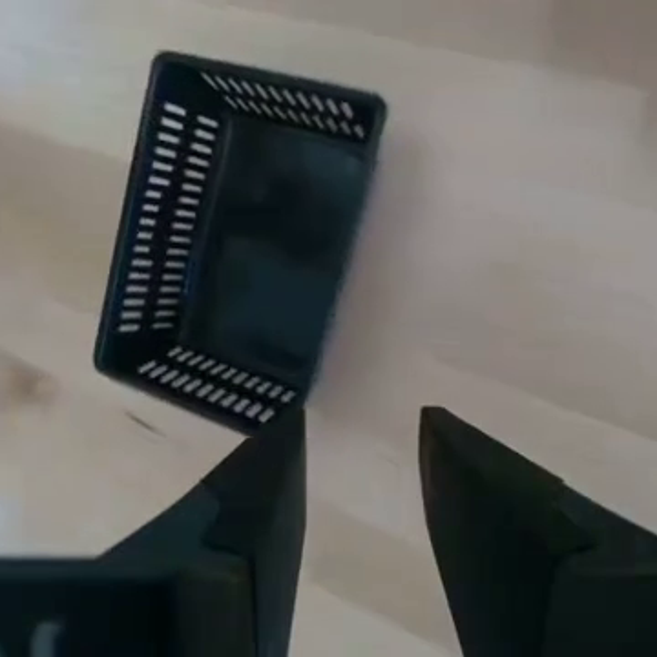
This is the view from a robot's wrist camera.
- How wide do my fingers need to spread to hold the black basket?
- I'd say 111 millimetres.
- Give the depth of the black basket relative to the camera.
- I'd say 315 millimetres.
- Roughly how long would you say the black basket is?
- close to 159 millimetres
